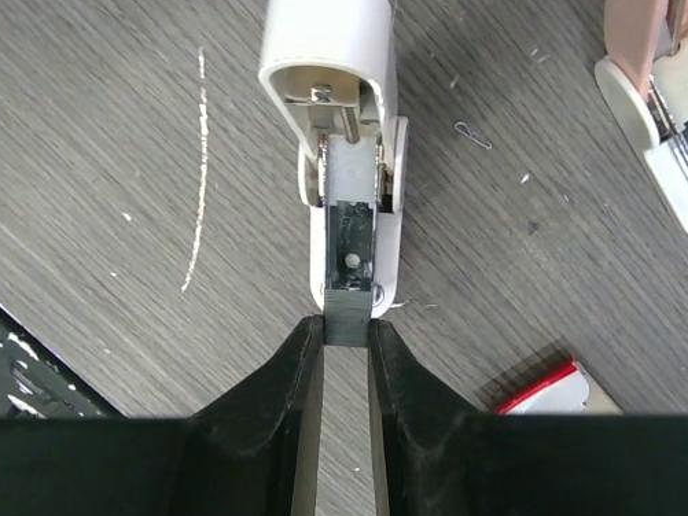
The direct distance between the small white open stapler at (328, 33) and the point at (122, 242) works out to 5 in.
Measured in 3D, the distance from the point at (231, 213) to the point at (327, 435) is 4 in.
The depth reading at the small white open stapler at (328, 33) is 3 in.
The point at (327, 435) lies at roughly 8 in from the camera.
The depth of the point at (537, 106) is 6 in.
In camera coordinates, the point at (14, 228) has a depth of 7 in.
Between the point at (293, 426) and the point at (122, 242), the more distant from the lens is the point at (122, 242).
